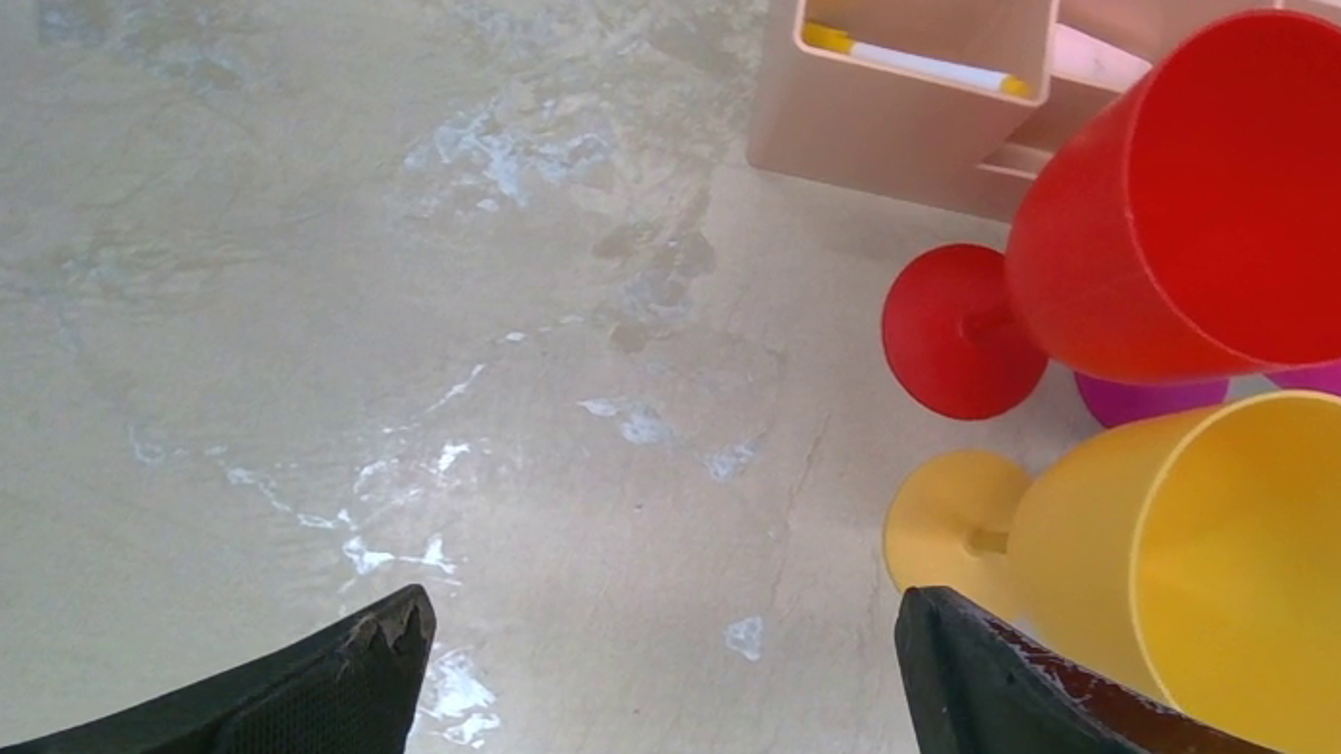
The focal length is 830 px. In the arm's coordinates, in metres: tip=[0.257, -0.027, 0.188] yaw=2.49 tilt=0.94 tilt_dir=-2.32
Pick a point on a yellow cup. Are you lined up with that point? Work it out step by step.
Yellow cup: at (1233, 567)
Spot straight below the gripper: (639, 577)
Gap right in the picture: about 0.169 m
Gap up in the picture: about 0.007 m
Picture right, in the arm's axes = (cos(yaw), sin(yaw)) = (cos(2.49), sin(2.49)) = (-0.795, 0.606)
Picture up, in the arm's axes = (-sin(yaw), cos(yaw)) = (-0.606, -0.795)
Move = gap right * picture right + gap up * picture up = 0.169 * (-0.795, 0.606) + 0.007 * (-0.606, -0.795) = (-0.139, 0.097) m
Goal = tip + move = (0.257, -0.027) + (-0.139, 0.097) = (0.118, 0.070) m
Distance to move = sqrt((-0.139)^2 + 0.097^2) = 0.169 m
Lined up (within 0.02 m)? 0.169 >= 0.02, so no
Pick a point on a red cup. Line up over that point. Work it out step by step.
Red cup: at (1227, 232)
Spot straight below the gripper: (639, 577)
Gap right in the picture: about 0.160 m
Gap up in the picture: about 0.100 m
Picture right, in the arm's axes = (cos(yaw), sin(yaw)) = (cos(2.49), sin(2.49)) = (-0.795, 0.606)
Picture up, in the arm's axes = (-sin(yaw), cos(yaw)) = (-0.606, -0.795)
Move = gap right * picture right + gap up * picture up = 0.160 * (-0.795, 0.606) + 0.100 * (-0.606, -0.795) = (-0.188, 0.017) m
Goal = tip + move = (0.257, -0.027) + (-0.188, 0.017) = (0.069, -0.010) m
Distance to move = sqrt((-0.188)^2 + 0.017^2) = 0.189 m
Lined up to begin with (within 0.02 m)? 0.189 >= 0.02, so no
